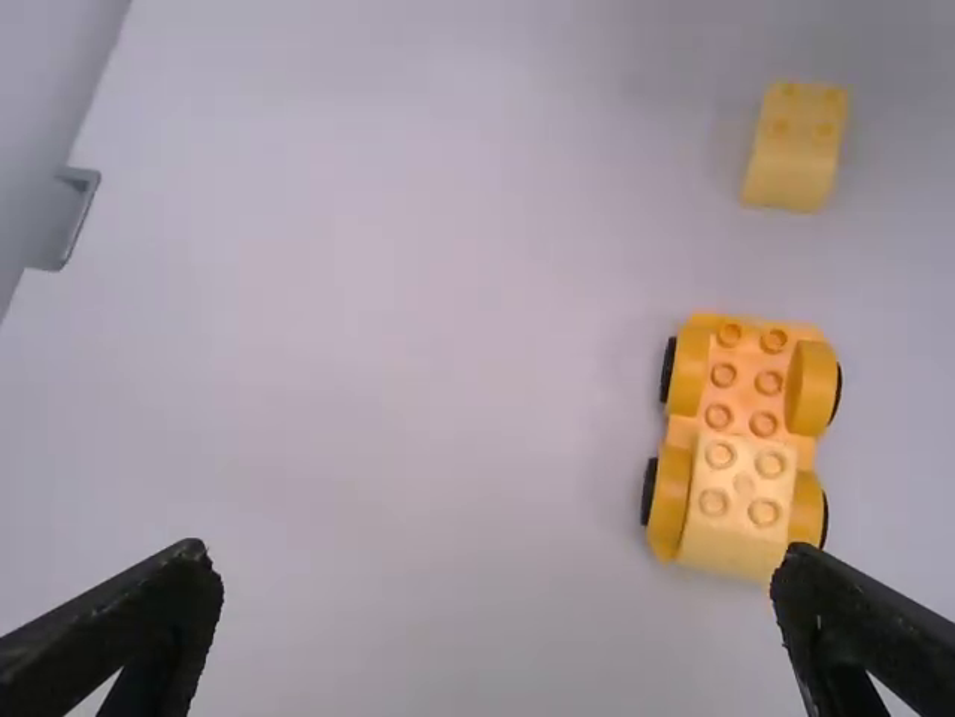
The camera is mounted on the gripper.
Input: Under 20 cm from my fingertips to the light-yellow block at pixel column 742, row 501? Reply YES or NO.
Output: YES
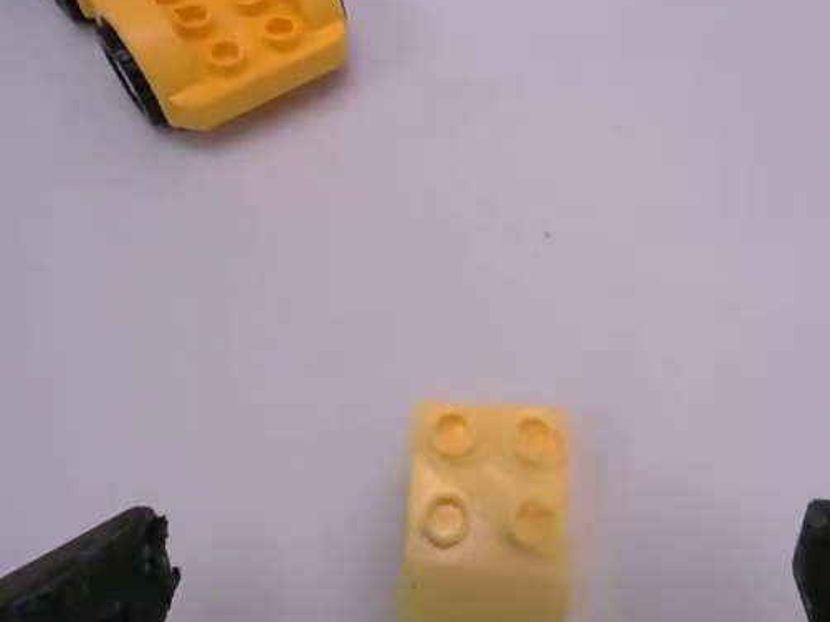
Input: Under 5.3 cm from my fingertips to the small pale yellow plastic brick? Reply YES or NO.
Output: YES
